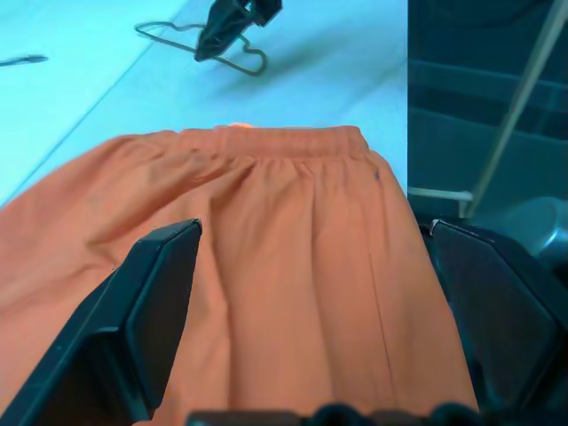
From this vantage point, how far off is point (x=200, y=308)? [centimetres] Looks like 20.7 centimetres.
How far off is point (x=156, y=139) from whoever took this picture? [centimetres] Roughly 33.6 centimetres.
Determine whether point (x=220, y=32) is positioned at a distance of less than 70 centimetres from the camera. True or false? true
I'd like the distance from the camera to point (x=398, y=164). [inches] I'd say 12.0 inches.
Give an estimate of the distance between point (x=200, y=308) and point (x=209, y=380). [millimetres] Straight line: 41 millimetres.
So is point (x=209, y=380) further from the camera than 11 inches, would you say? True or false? false
